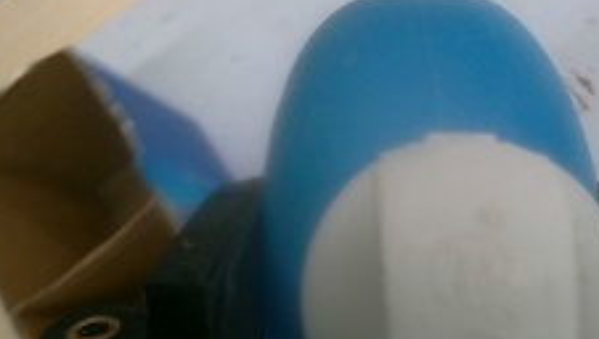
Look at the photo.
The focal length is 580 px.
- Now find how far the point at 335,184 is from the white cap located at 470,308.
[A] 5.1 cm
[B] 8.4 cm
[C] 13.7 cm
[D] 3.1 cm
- D
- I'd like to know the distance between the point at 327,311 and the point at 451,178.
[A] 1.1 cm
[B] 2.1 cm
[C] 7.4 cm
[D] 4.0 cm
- B
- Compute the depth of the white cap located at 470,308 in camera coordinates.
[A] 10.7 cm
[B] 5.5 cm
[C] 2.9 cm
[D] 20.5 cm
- B
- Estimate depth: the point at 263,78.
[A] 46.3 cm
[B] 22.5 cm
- A
